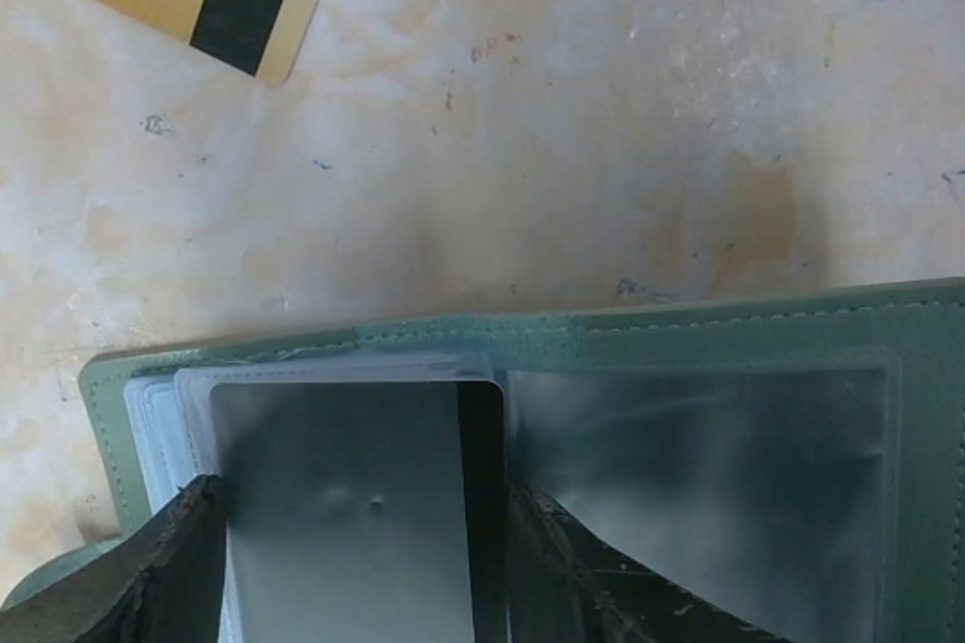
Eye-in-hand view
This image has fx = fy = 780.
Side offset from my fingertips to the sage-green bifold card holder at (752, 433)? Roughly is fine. 0.06 metres right
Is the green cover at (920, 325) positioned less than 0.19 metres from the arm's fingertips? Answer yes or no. yes
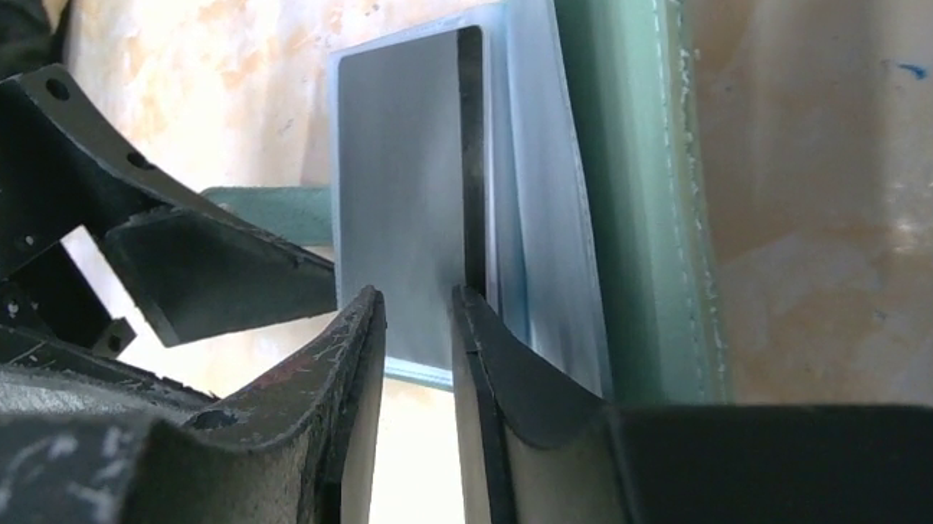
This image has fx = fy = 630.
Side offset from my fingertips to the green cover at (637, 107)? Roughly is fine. 0.04 metres right
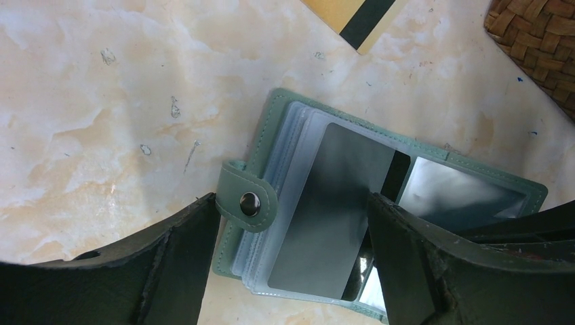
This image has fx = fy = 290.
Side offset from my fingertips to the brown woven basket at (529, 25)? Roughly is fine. 0.12 metres right
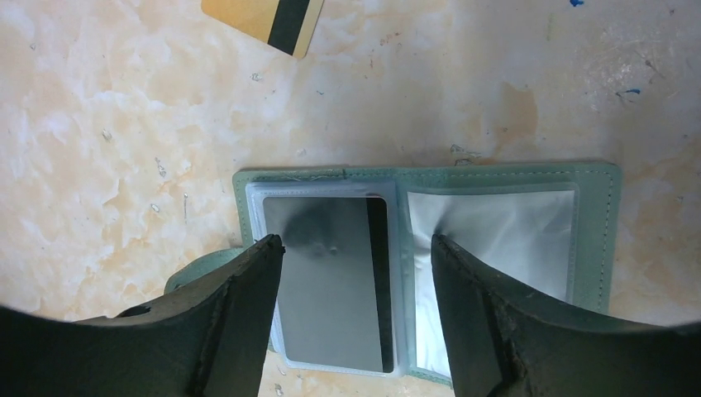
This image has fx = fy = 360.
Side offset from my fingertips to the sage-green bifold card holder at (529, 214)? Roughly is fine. 0.07 metres right
